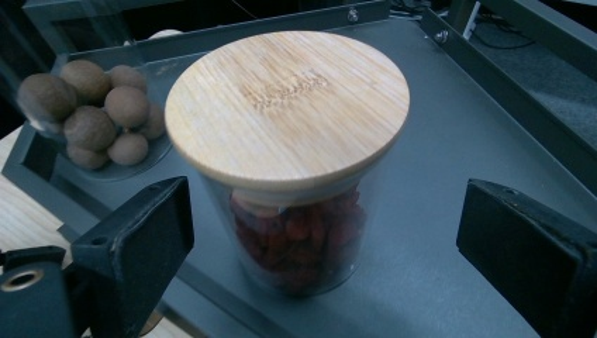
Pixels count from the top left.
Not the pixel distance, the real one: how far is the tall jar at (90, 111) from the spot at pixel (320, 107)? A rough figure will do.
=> About 13 cm.
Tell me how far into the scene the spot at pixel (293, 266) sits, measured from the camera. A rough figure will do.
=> About 11 cm.
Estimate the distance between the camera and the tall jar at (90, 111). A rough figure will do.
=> About 15 cm.
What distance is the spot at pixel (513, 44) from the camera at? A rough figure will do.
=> About 153 cm.
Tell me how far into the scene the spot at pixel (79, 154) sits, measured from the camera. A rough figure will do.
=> About 17 cm.
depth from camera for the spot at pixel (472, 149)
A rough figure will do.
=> About 18 cm.
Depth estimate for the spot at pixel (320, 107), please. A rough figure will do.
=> About 8 cm.
